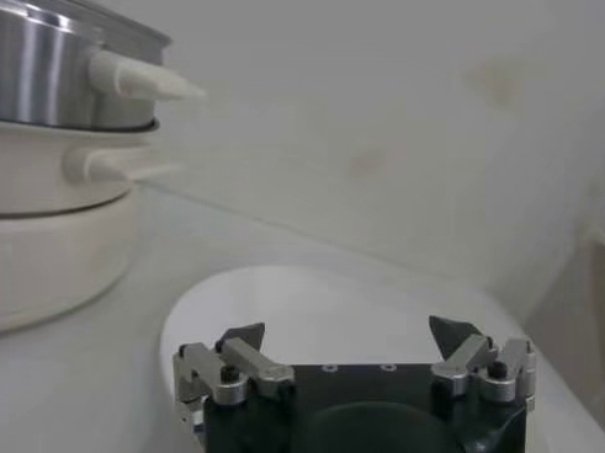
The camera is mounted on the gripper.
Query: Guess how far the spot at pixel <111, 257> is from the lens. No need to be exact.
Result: Depth: 34 cm.
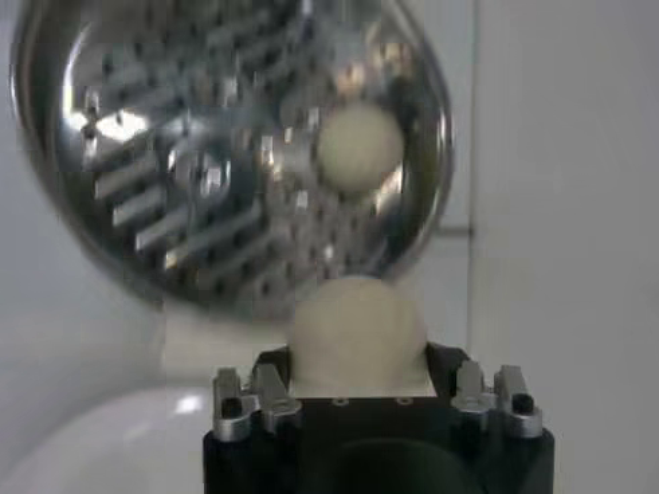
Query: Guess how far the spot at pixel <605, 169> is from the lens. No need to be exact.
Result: Depth: 46 cm.
